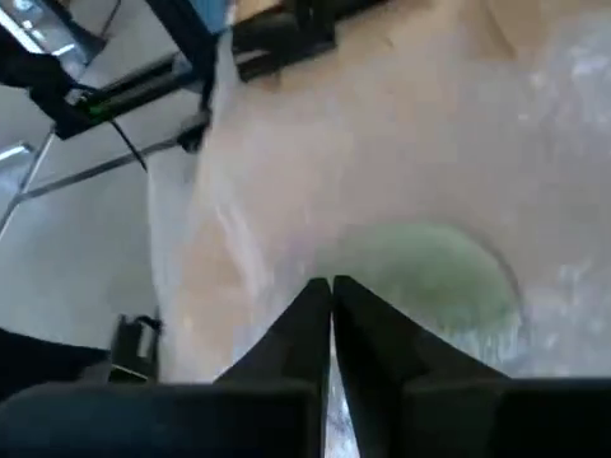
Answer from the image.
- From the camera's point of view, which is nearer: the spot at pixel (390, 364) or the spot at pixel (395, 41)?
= spot at pixel (390, 364)
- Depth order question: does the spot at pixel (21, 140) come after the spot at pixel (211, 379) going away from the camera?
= Yep
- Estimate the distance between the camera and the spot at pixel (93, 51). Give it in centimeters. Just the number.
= 273.6
